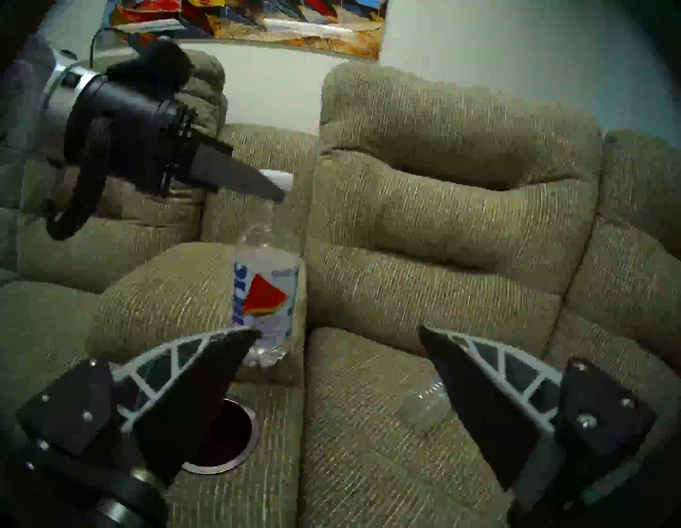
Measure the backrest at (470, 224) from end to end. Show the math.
Real size: about 63.7 cm
Edge pixels: (313, 190), (583, 250)
Size in the image = sqrt((583 - 313)^2 + (250 - 190)^2) = 277 px
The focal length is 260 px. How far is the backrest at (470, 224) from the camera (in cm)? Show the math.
Depth = focal length * real size / size in the image = 260 * 63.7 / 277 = 59.8 cm
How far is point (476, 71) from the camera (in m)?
0.910
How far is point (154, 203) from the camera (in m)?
0.566
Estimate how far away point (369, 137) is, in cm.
59.3
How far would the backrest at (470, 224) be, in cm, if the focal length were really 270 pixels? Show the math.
Depth = focal length * real size / size in the image = 270 * 63.7 / 277 = 62.1 cm
